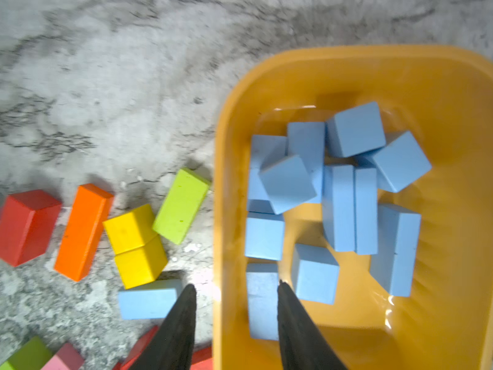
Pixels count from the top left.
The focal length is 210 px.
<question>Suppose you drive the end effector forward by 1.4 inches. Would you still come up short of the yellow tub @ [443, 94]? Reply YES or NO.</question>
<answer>YES</answer>
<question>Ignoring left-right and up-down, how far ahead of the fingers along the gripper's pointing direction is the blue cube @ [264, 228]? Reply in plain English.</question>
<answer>Roughly 2.6 inches.</answer>
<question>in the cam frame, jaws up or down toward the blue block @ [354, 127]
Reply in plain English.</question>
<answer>In the picture, up.</answer>
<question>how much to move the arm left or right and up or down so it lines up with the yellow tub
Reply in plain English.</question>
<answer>Adjust 5.1 inches right and 2.9 inches up.</answer>
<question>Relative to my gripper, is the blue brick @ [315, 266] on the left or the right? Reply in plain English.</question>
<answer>For the blue brick @ [315, 266], it's right.</answer>
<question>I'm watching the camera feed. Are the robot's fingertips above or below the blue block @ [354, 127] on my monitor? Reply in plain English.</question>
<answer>In the photo, the robot's fingertips are below the blue block @ [354, 127].</answer>
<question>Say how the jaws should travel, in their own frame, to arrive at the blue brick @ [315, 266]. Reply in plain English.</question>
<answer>Move the gripper 2.4 inches right, 1.6 inches down and 2.1 inches forward.</answer>
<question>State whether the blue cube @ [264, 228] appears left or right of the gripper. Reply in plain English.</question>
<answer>Right for the blue cube @ [264, 228].</answer>
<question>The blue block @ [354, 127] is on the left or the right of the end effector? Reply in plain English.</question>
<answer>Right for the blue block @ [354, 127].</answer>
